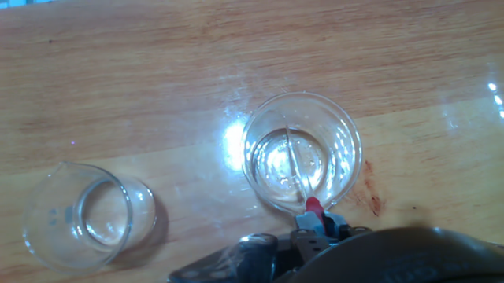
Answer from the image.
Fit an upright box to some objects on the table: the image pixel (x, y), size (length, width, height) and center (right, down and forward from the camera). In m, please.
clear glass beaker: [291, 139], [0.103, 0.100, 0.026], [0.044, 0.010, 0.320] m

